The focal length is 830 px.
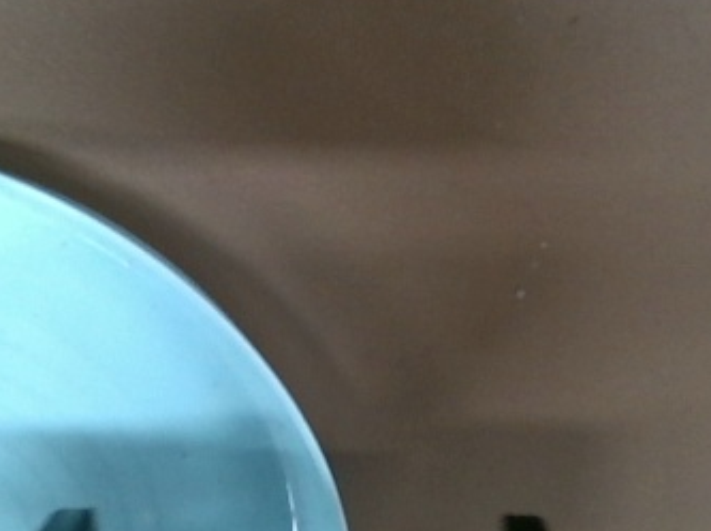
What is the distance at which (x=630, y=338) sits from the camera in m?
0.161

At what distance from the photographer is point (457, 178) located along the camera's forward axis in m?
0.149

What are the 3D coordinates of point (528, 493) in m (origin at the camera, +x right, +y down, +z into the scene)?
(0.036, 0.048, 0.175)

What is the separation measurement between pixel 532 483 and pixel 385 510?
32 mm

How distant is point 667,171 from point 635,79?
0.060 feet

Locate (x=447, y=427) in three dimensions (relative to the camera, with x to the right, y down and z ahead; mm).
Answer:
(19, 33, 169)

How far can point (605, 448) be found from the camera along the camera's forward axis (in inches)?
6.71

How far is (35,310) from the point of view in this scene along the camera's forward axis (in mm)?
157

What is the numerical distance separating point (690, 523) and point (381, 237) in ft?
0.309

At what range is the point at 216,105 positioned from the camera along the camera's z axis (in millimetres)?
144

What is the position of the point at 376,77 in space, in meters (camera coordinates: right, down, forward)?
(0.004, -0.032, 0.142)

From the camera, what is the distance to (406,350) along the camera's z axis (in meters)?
0.162

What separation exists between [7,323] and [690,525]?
14.7 centimetres

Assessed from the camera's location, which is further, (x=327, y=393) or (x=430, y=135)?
(x=327, y=393)

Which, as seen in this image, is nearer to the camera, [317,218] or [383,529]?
[317,218]

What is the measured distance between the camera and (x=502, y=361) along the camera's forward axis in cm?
16.3

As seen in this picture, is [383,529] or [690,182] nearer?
[690,182]

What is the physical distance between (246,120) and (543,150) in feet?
0.173

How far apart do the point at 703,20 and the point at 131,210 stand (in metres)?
0.106

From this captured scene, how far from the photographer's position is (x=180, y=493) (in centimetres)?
17.2

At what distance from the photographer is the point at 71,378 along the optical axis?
162mm
